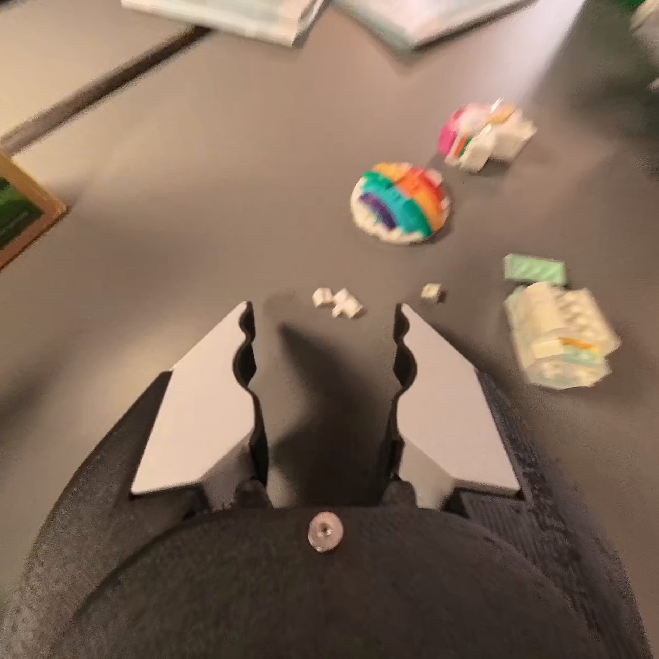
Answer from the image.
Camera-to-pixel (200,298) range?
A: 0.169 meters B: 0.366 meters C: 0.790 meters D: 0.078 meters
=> A
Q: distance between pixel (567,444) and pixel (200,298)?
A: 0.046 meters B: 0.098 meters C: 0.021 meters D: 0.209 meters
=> D
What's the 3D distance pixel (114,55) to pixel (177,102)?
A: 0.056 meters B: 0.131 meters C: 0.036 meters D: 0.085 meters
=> D
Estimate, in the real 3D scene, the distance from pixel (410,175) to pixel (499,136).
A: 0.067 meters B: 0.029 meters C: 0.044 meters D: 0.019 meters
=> A
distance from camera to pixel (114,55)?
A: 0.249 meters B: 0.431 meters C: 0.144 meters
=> A
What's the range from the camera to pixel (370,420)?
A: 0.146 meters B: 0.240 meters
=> A
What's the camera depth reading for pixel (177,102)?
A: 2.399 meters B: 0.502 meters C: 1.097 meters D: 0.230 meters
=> D
